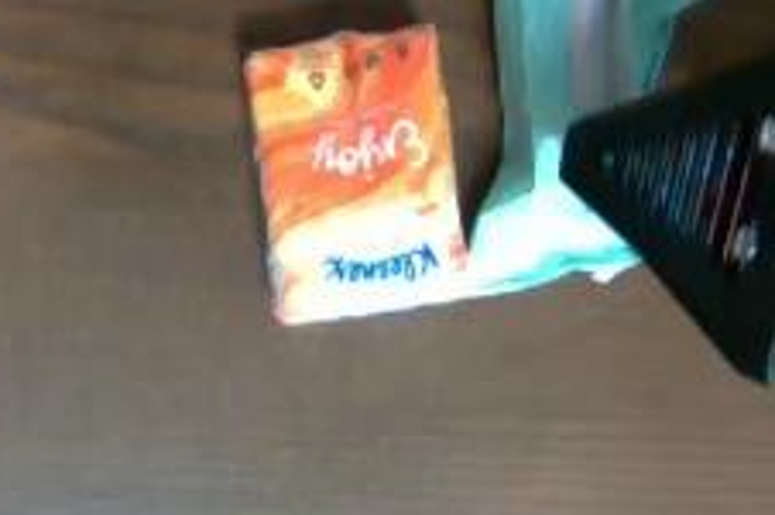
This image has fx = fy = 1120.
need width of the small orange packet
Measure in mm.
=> 49mm
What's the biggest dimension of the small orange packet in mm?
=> 75mm
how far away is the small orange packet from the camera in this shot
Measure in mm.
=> 295mm
